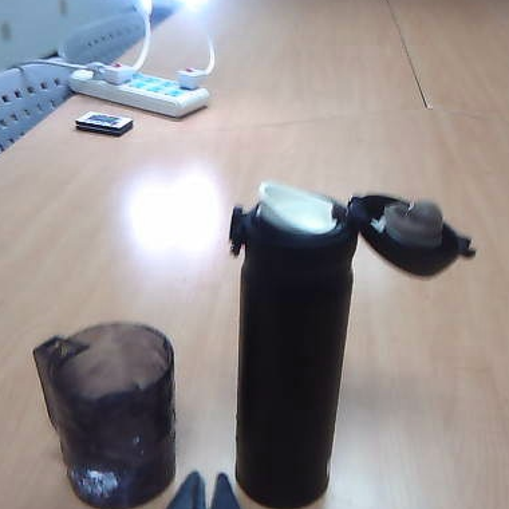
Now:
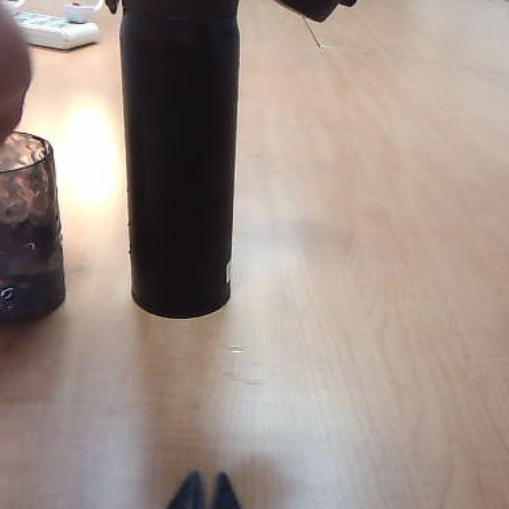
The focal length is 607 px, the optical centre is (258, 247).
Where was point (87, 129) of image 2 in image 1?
[197, 233]
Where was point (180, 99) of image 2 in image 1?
[293, 346]
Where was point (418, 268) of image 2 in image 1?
out of view
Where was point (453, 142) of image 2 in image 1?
out of view
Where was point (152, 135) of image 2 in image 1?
[264, 370]
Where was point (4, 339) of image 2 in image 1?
out of view
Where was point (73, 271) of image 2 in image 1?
[182, 435]
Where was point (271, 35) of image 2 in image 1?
[377, 92]
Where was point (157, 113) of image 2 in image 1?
[271, 354]
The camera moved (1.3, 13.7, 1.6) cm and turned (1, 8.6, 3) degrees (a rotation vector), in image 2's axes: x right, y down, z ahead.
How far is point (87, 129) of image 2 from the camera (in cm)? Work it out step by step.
Same point in image 1: (197, 233)
Lens distortion: small
With the camera's turn undone = (197, 233) rotated by (-1, -8.6, -3) degrees = (103, 249)
Shift in y = 249 - 129 = 120 px
Pixels from centre = 249 - 247 = 2 px
Depth = (focal length * move down - pixels from centre * move ahead) / shift = (607 * 13.7 - 2 * 1.6) / 120 = (8315.9 - 3.2) / 120 = 8312.7 / 120 = 69.3 cm
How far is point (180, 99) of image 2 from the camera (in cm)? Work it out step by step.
Same point in image 1: (293, 346)
Lens distortion: small
With the camera's turn undone = (293, 346) rotated by (-1, -8.6, -3) degrees = (207, 358)
Shift in y = 358 - 99 = 259 px
Pixels from centre = 358 - 247 = 111 px
Depth = (focal length * move down - pixels from centre * move ahead) / shift = (607 * 13.7 - 111 * 1.6) / 259 = (8315.9 - 177.6) / 259 = 8138.3 / 259 = 31.4 cm
